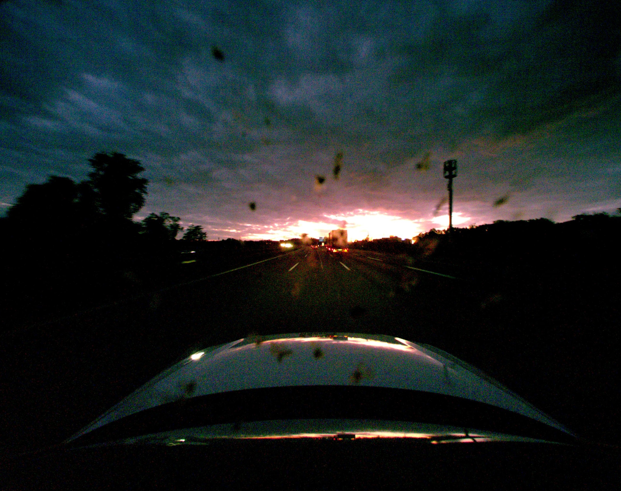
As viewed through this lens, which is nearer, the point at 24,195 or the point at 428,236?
the point at 428,236

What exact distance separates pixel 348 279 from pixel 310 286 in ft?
7.12

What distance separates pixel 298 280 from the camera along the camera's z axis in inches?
403

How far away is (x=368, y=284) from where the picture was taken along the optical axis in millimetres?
8622

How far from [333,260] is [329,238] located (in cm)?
2379

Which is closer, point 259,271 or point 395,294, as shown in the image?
point 395,294

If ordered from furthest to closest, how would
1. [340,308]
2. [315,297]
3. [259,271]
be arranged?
[259,271], [315,297], [340,308]

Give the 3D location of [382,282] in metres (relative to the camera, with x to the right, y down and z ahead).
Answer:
(2.64, 1.49, 9.08)

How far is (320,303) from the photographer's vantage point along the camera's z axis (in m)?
6.07

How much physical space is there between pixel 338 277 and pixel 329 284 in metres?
2.31

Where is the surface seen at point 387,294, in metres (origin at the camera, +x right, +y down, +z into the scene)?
(2.16, 1.48, 6.89)

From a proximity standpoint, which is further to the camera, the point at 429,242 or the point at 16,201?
the point at 16,201

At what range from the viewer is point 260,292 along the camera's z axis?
7.65 m

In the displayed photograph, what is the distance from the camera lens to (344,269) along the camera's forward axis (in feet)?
46.5

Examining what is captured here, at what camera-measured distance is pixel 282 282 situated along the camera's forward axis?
9.80 m

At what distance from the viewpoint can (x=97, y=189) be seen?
58.0 meters

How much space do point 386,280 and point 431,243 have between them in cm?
3611

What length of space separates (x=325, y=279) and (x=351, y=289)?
2.56 meters

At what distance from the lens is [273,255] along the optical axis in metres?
34.6

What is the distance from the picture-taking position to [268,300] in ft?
21.4

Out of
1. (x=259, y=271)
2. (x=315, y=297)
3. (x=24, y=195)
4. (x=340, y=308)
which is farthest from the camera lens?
(x=24, y=195)

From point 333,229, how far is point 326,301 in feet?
103

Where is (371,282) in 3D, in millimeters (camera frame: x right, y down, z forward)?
(2210, 1494, 9110)
